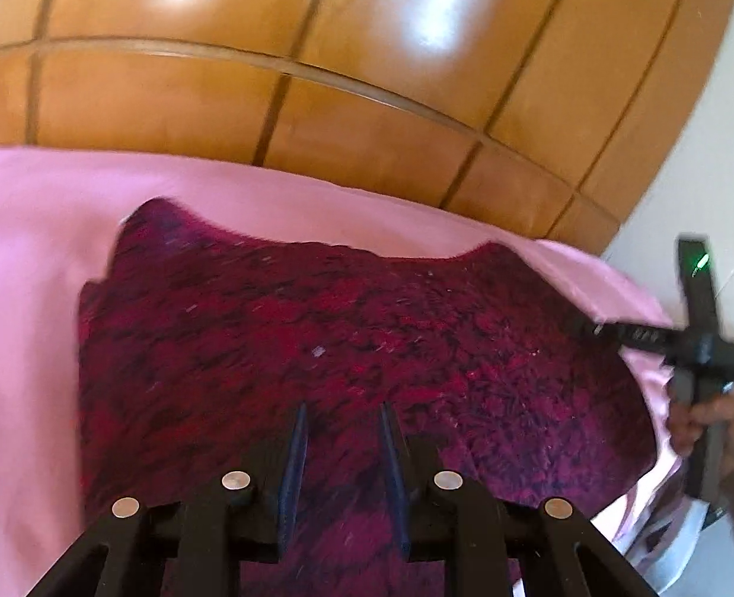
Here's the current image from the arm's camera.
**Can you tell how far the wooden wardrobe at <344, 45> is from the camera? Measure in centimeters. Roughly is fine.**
42

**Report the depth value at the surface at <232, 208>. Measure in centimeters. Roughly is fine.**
35

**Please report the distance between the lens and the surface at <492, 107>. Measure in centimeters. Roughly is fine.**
56

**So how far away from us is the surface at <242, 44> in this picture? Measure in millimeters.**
375

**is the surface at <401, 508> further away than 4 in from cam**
no

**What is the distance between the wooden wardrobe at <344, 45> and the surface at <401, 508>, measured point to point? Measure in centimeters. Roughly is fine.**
54

